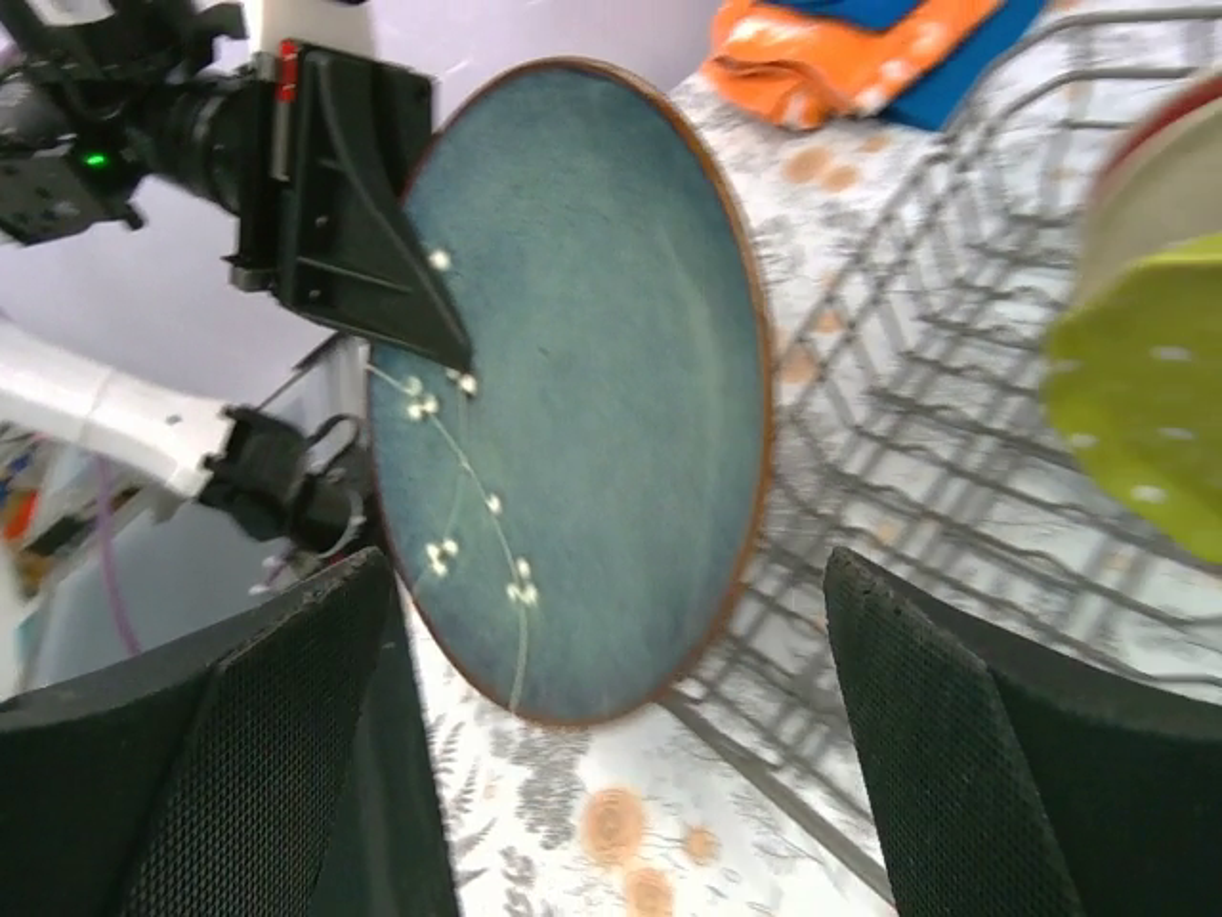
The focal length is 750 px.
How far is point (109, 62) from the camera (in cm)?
29.1
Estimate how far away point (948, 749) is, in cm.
9.2
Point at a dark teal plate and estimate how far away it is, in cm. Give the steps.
Pixel: (569, 505)
Endpoints: (570, 60), (570, 723)
Span in pixels = 723 - 60 = 663 px
Physical span ~ 19.6 cm
Distance from the camera = focal length * physical span / span in pixels = 750 * 19.6 / 663 = 22.2 cm
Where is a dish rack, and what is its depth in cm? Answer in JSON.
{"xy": [923, 459], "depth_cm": 42.2}
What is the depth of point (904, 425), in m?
0.44
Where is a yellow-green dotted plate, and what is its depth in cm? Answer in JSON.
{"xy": [1135, 358], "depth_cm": 26.9}
